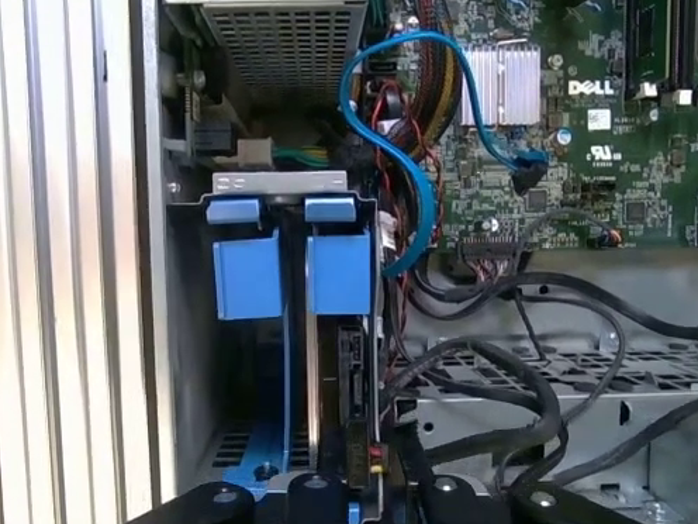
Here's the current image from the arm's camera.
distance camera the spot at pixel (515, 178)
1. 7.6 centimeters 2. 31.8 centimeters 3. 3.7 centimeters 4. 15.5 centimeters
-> 2. 31.8 centimeters
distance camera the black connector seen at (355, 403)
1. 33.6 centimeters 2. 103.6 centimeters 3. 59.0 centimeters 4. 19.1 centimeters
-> 4. 19.1 centimeters
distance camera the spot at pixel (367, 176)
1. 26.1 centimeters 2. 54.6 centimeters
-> 1. 26.1 centimeters
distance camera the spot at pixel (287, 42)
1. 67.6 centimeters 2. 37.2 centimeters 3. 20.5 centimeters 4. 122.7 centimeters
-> 3. 20.5 centimeters
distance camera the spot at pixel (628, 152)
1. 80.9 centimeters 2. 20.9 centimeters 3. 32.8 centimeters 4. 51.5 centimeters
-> 3. 32.8 centimeters
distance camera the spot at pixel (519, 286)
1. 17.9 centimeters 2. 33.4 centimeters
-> 2. 33.4 centimeters
